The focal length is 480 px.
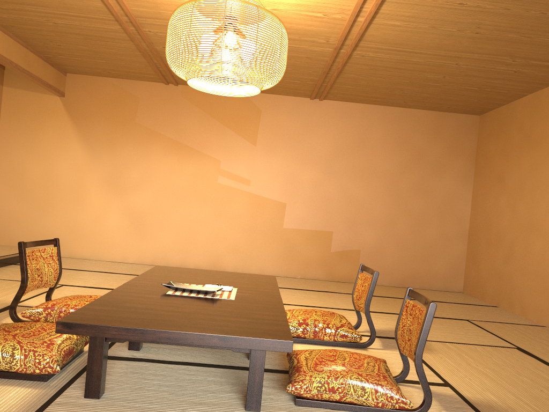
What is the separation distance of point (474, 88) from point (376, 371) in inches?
164

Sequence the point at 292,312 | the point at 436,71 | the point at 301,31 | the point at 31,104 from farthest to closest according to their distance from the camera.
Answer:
the point at 31,104, the point at 436,71, the point at 301,31, the point at 292,312

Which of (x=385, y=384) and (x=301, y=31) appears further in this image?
(x=301, y=31)

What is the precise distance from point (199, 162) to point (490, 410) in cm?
496

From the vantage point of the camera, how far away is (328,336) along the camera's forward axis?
10.8ft

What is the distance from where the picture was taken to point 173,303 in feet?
8.33

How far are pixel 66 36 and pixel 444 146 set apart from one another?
4940 mm

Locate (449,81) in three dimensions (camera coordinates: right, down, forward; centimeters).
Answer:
(193, -148, 525)

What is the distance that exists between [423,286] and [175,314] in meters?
5.11

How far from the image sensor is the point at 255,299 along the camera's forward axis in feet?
9.45

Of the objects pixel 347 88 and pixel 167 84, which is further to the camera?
pixel 167 84

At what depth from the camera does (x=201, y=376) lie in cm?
249

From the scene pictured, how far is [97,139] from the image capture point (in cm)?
649

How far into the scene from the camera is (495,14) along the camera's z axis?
3519 mm

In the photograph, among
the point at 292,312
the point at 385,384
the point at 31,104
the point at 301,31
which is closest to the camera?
the point at 385,384

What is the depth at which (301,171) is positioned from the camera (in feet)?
21.6

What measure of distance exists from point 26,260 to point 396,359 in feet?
8.25

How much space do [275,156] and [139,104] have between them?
1.99 meters

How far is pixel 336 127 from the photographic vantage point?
6.61 meters

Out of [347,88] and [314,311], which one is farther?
[347,88]

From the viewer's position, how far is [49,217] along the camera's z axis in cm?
648

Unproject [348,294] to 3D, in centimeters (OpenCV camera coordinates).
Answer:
(87, 93, 558)

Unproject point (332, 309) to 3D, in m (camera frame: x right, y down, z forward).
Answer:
(0.56, 0.91, 4.60)
